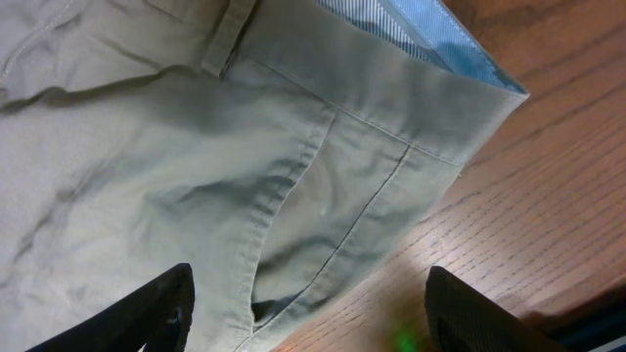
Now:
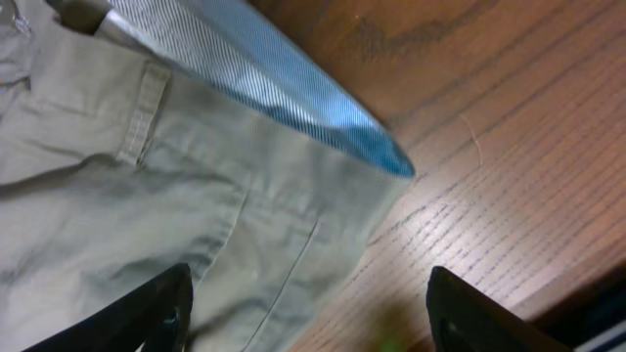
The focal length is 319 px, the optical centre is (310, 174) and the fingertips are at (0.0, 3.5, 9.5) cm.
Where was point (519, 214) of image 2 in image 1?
[569, 210]
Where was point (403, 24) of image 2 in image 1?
[496, 6]
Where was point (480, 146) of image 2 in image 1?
[545, 138]
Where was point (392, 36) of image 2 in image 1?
[483, 16]
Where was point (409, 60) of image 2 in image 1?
[496, 41]
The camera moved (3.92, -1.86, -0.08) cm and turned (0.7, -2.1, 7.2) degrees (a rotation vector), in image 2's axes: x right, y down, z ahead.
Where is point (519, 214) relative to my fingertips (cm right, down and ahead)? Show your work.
Match in image 1: (569, 210)
Lens distortion: small
With the camera's turn undone = (569, 210) rotated by (-0.7, 2.1, -7.2) degrees = (592, 181)
Disparity in x = 592 − 519 = 73 px
Pixels from centre = 592 − 310 = 282 px
Depth = (focal length × move right − pixels from centre × move ahead) / disparity = (319 × 3.92 − 282 × (-0.08)) / 73 = (1250.48 − (-22.56)) / 73 = 1273.04 / 73 = 17.4 cm
Right of the camera ≈ 11.6 cm
Down from the camera ≈ 2.2 cm
From the fingertips = (right, down, depth) − fingertips = (11.6, 2.2, 17.4) − (0.0, 3.5, 9.5) = (11.6, -1.3, 7.9) cm
Is that point where the fingertips would close? no
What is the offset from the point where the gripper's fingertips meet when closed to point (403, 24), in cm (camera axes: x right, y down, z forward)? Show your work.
Match in image 1: (496, 6)
Lens distortion: small
With the camera's turn undone = (496, 6) rotated by (-0.7, 2.1, -7.2) degrees = (488, -16)
Disparity in x = 488 − 403 = 85 px
Pixels from centre = 488 − 310 = 178 px
Depth = (focal length × move right − pixels from centre × move ahead) / disparity = (319 × 3.92 − 178 × (-0.08)) / 85 = (1250.48 − (-14.24)) / 85 = 1264.72 / 85 = 14.9 cm
Right of the camera = (x − centre x) × depth / focal length = (403 − 310) × 14.9 / 319 = 4.3 cm
Down from the camera = (y − centre y) × depth / focal length = (24 − 174) × 14.9 / 319 = -7.0 cm
From the fingertips = (right, down, depth) − fingertips = (4.3, -7.0, 14.9) − (0.0, 3.5, 9.5) = (4.3, -10.5, 5.4) cm
Is that point where the fingertips would close? no
